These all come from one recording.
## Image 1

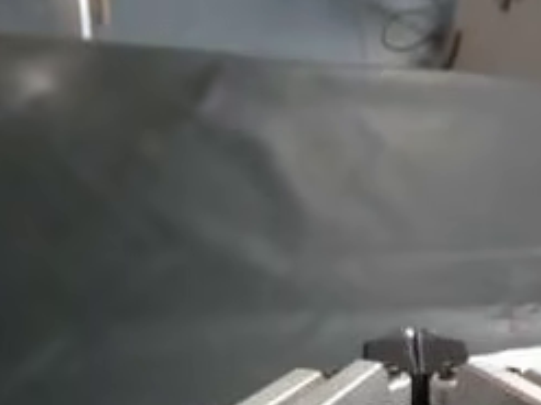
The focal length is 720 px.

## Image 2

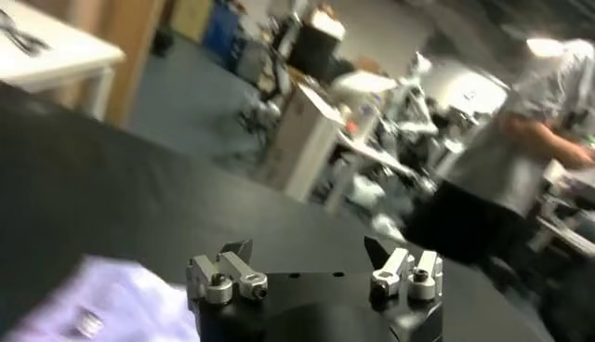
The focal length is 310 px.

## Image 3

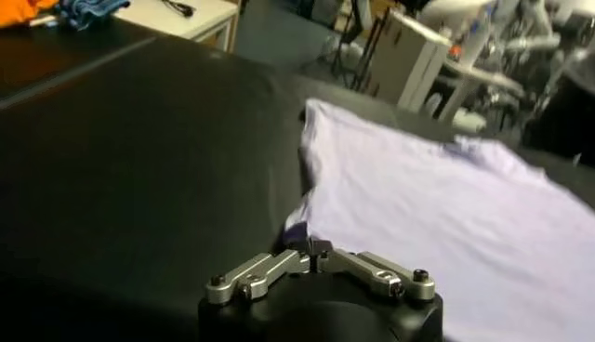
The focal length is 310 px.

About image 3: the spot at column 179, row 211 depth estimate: 29 centimetres
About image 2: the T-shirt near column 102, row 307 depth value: 26 centimetres
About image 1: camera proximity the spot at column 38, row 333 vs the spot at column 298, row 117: The spot at column 38, row 333
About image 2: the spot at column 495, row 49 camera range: 567 centimetres
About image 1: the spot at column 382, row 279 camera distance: 32 centimetres
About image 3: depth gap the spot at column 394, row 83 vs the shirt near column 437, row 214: 109 centimetres
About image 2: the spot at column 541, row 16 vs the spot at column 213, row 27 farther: The spot at column 213, row 27
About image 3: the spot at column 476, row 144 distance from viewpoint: 62 centimetres
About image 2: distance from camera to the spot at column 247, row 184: 62 centimetres
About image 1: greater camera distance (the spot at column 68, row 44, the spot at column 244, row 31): The spot at column 244, row 31
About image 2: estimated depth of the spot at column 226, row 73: 577 centimetres
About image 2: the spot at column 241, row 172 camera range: 249 centimetres
